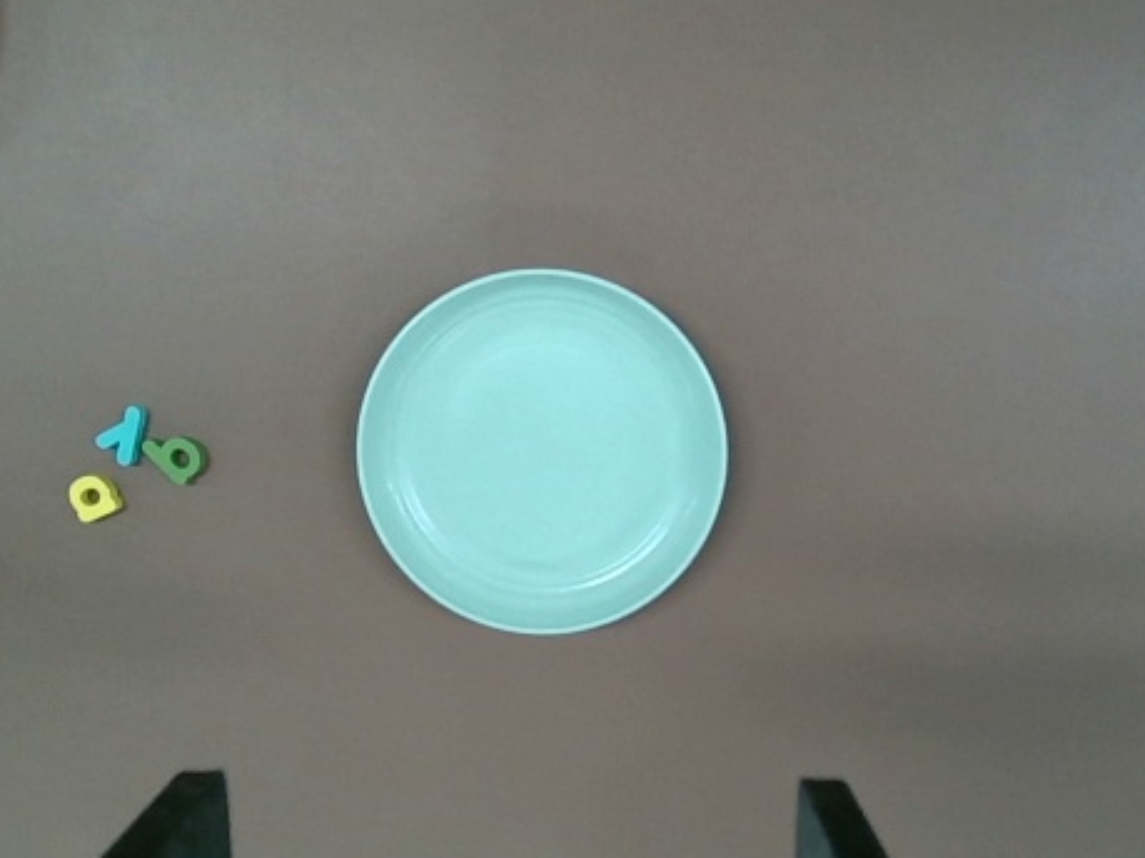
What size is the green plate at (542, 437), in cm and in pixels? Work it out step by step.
Real span ~ 19.8 cm
Opposite edges: (357, 451), (727, 451)
Span in the image = 727 - 357 = 370 px
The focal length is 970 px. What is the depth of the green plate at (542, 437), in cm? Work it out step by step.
Distance = focal length * real span / span in the image = 970 * 19.8 / 370 = 51.9 cm
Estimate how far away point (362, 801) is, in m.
0.58
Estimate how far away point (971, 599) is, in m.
0.54
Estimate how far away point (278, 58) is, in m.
0.52
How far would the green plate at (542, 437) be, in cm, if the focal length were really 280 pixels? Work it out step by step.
Distance = focal length * real span / span in the image = 280 * 19.8 / 370 = 15.0 cm
